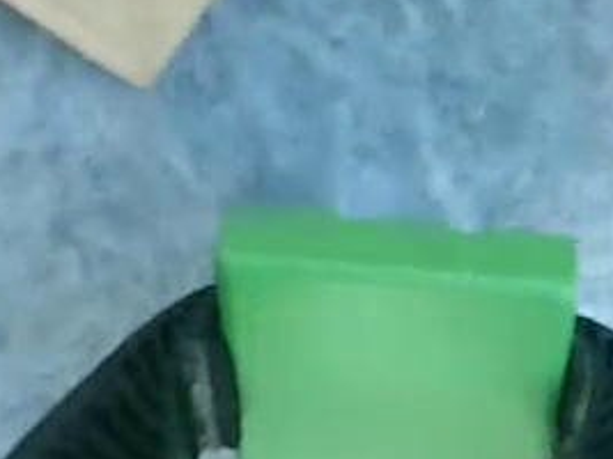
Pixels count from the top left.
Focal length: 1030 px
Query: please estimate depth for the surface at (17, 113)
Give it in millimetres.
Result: 135 mm
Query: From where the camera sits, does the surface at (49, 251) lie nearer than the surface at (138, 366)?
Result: no
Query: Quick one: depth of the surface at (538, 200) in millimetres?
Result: 134 mm
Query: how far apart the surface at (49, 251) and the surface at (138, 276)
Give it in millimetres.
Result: 12 mm
